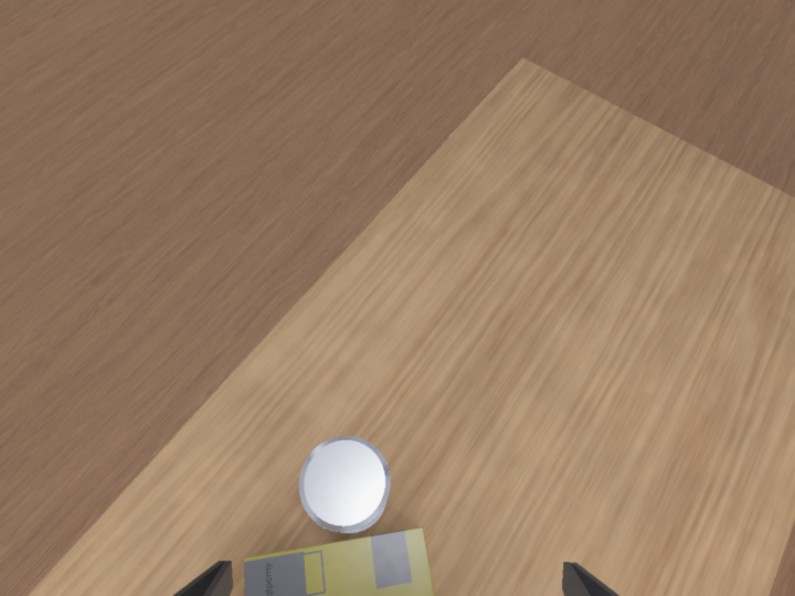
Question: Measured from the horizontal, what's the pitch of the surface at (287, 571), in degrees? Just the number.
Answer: 0

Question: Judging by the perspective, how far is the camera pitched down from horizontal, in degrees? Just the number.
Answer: 65

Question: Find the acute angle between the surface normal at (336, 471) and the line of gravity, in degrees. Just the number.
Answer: 0

